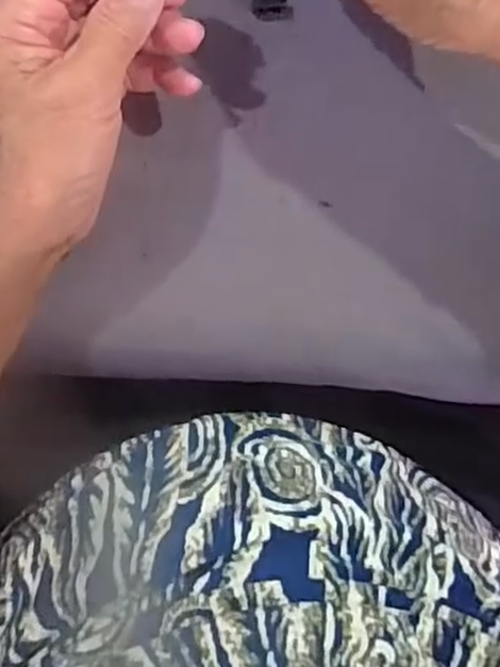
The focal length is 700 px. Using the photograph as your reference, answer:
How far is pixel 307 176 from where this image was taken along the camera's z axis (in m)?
0.32

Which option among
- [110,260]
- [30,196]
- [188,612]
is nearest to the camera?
[30,196]

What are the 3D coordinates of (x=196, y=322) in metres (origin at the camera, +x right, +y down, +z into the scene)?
(-0.025, -0.005, 0.318)

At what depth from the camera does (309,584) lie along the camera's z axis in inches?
11.17

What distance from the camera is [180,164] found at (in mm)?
309

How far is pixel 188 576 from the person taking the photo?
29.0 cm

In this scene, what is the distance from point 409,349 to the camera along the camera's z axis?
1.046ft

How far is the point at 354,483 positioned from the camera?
32.2 centimetres

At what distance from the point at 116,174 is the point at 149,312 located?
0.06m

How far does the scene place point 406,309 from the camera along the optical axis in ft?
1.04

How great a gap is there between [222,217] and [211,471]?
0.12 metres

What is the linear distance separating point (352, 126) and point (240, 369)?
0.12 metres

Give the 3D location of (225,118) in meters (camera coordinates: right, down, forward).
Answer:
(-0.011, -0.098, 0.310)

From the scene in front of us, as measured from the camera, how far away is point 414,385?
12.71 inches

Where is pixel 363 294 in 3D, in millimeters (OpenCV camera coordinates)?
(50, -18, 317)

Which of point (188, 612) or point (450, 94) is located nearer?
point (188, 612)

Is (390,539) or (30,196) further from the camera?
(390,539)

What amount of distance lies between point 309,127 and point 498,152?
0.291 ft

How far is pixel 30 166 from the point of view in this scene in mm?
236

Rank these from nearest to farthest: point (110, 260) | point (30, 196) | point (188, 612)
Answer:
point (30, 196), point (188, 612), point (110, 260)

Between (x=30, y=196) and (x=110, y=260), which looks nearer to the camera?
(x=30, y=196)

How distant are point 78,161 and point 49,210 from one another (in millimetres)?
20

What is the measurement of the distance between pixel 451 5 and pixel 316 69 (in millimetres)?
90
